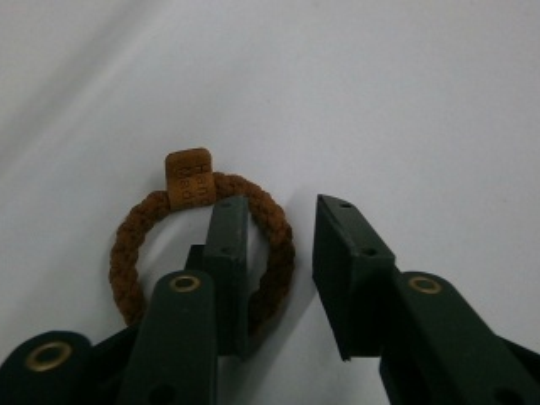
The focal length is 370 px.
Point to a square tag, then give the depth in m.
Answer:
(189,179), 0.113 m

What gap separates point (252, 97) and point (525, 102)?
0.359ft

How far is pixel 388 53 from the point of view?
5.86 inches

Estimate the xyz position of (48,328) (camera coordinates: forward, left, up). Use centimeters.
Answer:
(10.1, 6.4, -3.6)

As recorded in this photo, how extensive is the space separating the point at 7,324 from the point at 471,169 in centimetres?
16.0

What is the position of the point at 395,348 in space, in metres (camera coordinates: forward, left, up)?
(0.070, -0.023, -0.027)

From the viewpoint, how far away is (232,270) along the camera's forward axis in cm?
7.2

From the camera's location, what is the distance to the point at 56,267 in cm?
10.6

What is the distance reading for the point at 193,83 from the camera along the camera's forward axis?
0.132m

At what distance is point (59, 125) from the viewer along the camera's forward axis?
12.0cm

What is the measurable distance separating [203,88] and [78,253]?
0.232ft

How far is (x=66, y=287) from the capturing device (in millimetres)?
105

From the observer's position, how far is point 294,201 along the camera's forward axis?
0.124 m

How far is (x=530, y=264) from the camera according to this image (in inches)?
5.07

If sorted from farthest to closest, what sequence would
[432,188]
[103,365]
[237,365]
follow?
[432,188] → [237,365] → [103,365]

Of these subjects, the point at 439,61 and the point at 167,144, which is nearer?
the point at 167,144

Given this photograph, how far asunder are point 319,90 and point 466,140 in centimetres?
5.8

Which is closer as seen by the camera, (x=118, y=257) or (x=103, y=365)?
(x=103, y=365)
